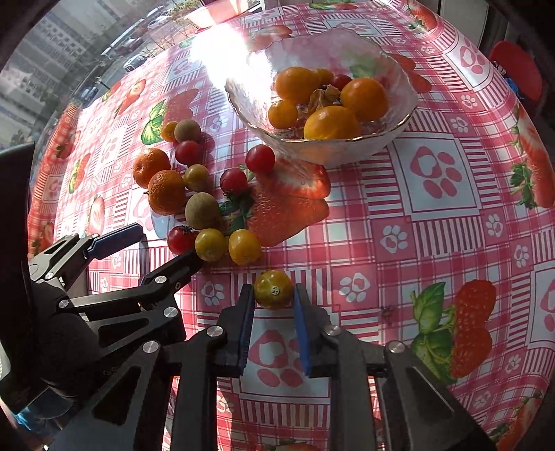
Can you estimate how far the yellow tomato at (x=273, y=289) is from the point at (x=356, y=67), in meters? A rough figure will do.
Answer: 0.19 metres
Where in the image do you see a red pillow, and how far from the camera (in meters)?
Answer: I can't tell, because I don't see any red pillow.
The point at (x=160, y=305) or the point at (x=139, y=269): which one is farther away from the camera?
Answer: The point at (x=139, y=269)
